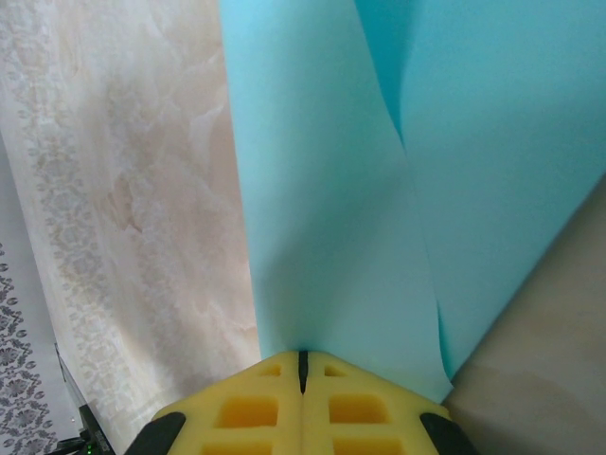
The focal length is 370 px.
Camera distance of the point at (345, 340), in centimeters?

8.5

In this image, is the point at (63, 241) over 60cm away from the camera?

no

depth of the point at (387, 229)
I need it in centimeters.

7.1

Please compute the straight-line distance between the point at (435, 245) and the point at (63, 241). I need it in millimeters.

370

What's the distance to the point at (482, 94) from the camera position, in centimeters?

5.3

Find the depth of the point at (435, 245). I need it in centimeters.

6.4

